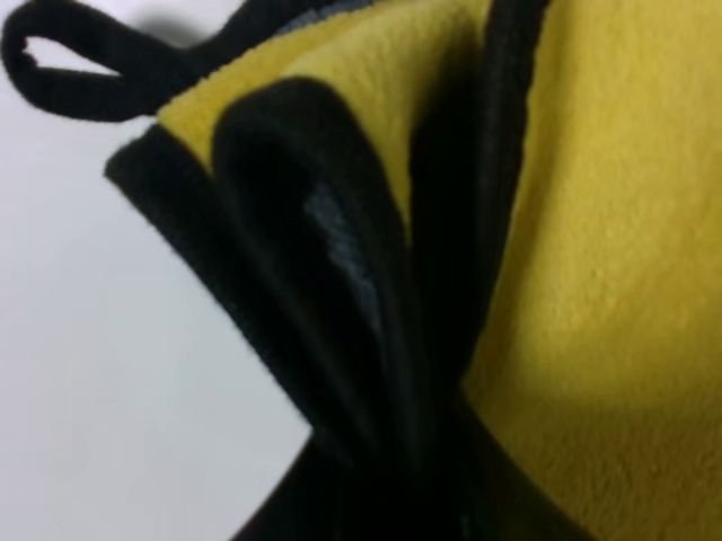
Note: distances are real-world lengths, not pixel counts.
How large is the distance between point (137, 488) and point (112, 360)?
0.131ft

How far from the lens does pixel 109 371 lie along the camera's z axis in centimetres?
19.3

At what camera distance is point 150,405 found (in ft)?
0.64

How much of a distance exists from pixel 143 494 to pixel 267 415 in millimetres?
47

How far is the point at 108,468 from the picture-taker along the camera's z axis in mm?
201

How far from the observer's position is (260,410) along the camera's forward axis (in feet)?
0.62

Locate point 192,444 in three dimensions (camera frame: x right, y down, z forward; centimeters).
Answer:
(-4.7, 5.0, 19.5)

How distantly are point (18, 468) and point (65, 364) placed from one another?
38mm

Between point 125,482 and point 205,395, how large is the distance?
3.9cm

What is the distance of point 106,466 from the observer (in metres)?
0.20

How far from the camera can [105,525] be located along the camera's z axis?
0.674 feet

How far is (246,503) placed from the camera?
19.7 centimetres

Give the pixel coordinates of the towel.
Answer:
(340, 293)

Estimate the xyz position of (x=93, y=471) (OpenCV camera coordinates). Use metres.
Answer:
(-0.078, 0.060, 0.202)

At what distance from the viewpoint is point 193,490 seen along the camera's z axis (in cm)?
19.9
